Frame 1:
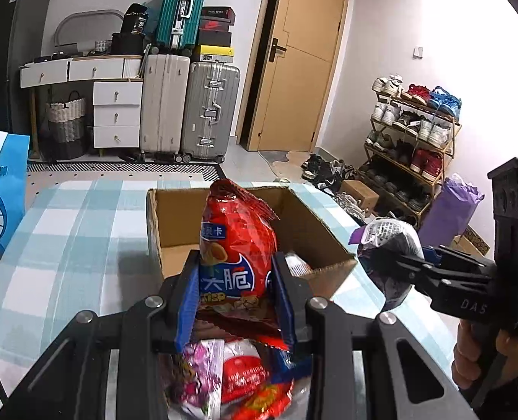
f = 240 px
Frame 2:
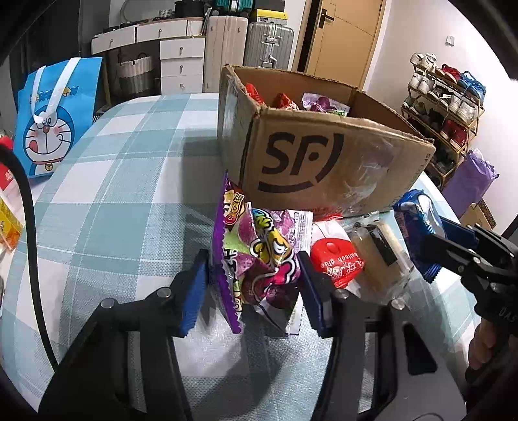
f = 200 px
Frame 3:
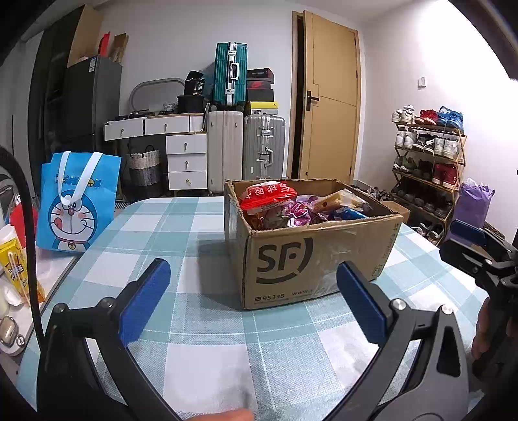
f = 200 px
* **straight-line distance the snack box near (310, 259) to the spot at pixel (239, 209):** 11 cm
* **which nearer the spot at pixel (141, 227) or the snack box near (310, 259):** The snack box near (310, 259)
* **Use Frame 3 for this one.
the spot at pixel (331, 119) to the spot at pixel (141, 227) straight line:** 315 cm
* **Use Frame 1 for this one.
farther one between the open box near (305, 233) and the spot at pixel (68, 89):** The spot at pixel (68, 89)
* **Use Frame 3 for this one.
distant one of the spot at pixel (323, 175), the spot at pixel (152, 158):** The spot at pixel (323, 175)
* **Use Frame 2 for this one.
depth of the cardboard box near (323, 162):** 15 cm
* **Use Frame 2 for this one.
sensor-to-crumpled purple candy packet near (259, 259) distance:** 10 cm
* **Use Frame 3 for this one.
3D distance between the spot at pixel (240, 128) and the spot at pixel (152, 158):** 103 cm
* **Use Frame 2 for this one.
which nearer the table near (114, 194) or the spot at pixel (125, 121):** The table near (114, 194)
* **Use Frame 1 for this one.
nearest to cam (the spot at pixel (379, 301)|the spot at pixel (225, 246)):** The spot at pixel (225, 246)
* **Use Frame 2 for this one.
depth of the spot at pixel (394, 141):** 15 cm
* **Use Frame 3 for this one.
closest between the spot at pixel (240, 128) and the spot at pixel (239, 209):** The spot at pixel (239, 209)
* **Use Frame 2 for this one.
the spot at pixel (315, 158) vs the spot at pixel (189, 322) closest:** The spot at pixel (189, 322)
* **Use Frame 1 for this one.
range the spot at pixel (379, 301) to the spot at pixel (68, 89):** 293 cm
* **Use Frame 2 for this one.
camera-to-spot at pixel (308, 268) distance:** 9 cm
